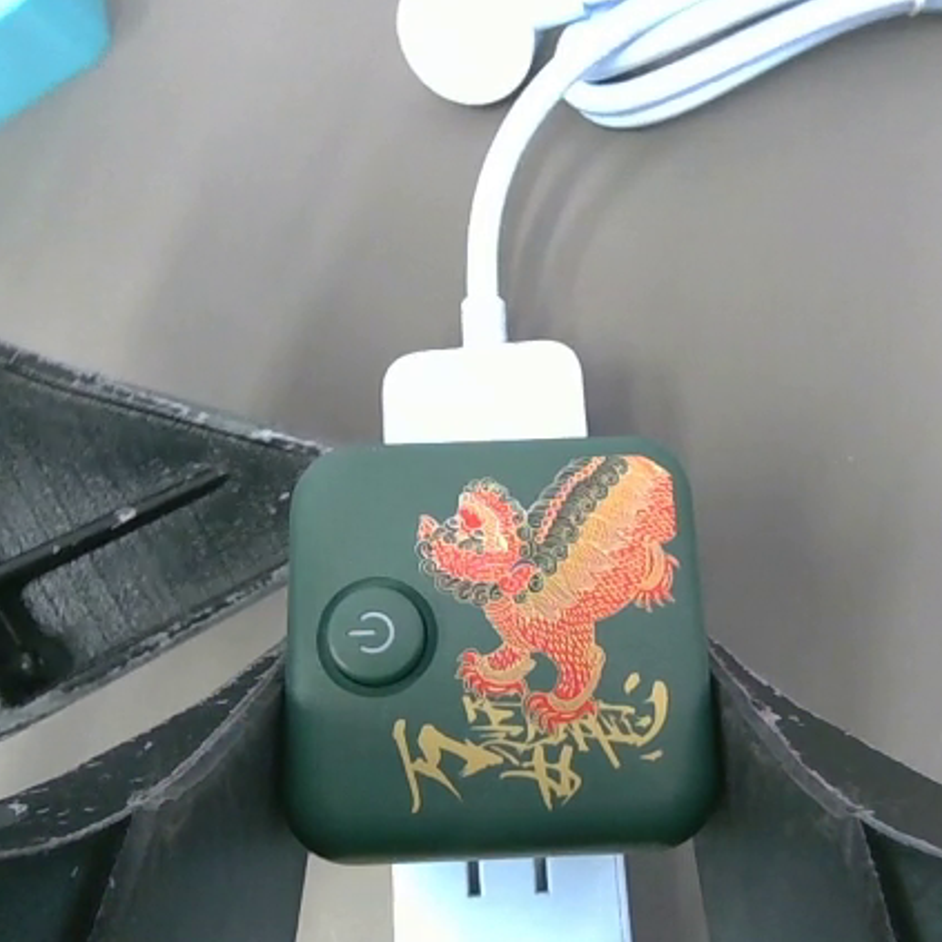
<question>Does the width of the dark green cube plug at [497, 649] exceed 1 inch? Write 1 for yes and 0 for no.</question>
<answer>1</answer>
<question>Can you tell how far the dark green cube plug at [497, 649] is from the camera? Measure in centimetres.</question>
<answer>11.4</answer>
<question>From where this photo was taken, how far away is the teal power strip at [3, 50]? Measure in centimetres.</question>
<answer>29.3</answer>
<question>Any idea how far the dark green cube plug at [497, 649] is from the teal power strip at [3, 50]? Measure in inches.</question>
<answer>12.1</answer>
